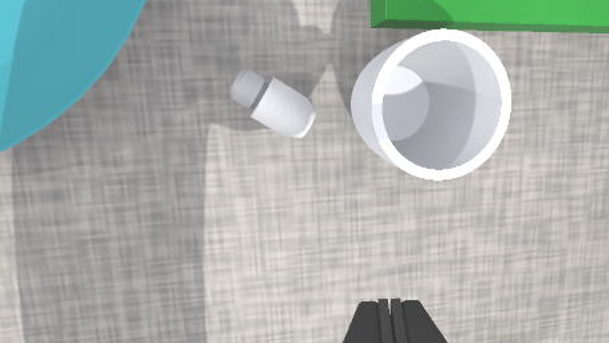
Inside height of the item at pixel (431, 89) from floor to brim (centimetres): 6.2 centimeters
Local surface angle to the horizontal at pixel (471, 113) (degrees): 87°
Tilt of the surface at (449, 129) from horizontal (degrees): 84°
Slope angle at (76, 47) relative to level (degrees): 28°
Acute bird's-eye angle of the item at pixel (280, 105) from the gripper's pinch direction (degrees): 33°
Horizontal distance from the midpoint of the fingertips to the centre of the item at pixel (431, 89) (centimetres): 6.6 centimeters
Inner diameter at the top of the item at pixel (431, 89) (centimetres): 4.9 centimeters
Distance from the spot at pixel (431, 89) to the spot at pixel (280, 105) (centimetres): 7.8 centimeters
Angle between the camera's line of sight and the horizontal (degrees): 79°
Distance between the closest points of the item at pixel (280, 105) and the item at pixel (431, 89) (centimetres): 1.7 centimeters
